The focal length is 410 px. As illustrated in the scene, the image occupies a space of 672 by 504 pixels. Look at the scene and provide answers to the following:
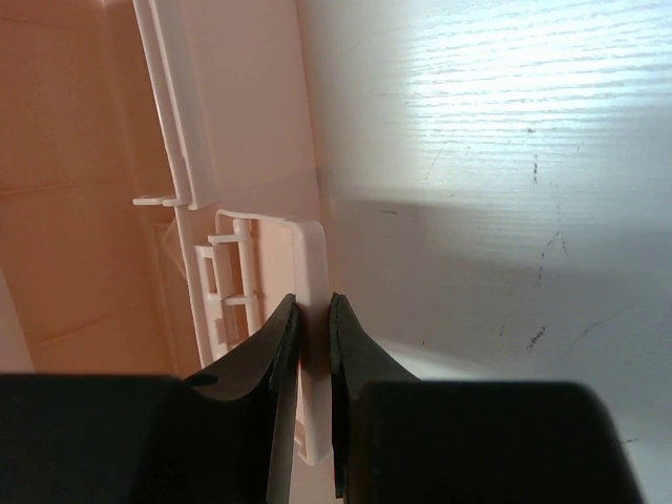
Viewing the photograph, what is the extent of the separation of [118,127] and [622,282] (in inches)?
10.28

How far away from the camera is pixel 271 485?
7.4cm

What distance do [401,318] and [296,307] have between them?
0.122 m

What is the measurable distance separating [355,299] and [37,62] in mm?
205

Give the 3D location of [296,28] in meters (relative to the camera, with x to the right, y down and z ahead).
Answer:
(-0.021, -0.124, 0.220)

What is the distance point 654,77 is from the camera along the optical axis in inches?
5.87

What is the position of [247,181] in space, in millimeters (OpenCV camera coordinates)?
(-36, -32, 169)

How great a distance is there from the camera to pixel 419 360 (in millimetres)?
242

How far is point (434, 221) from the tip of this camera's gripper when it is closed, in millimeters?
93

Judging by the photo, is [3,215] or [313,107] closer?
[3,215]

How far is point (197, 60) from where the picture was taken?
0.469 feet

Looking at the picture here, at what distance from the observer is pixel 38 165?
7.83 inches

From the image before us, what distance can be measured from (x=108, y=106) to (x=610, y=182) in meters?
0.246

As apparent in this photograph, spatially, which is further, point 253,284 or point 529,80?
point 529,80

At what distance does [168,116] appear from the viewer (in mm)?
137

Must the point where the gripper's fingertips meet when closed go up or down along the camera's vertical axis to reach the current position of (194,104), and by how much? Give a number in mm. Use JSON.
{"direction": "up", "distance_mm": 70}

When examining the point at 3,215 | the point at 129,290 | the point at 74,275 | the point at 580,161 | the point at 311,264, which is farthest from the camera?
the point at 129,290

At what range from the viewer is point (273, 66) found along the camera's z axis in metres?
0.183

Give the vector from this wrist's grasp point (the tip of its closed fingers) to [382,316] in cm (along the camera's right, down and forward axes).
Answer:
(3.4, 1.8, 9.9)

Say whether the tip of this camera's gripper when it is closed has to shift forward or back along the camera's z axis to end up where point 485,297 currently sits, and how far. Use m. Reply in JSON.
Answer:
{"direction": "forward", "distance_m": 0.059}

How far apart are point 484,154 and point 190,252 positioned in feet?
0.447

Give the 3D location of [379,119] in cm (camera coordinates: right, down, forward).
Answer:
(2.3, -7.3, 21.4)

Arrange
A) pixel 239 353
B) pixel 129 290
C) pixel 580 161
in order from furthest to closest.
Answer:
pixel 129 290, pixel 580 161, pixel 239 353

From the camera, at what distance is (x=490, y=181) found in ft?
0.629

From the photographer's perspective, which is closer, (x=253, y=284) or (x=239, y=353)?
(x=239, y=353)

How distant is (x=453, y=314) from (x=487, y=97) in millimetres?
110

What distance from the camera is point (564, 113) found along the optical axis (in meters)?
0.168
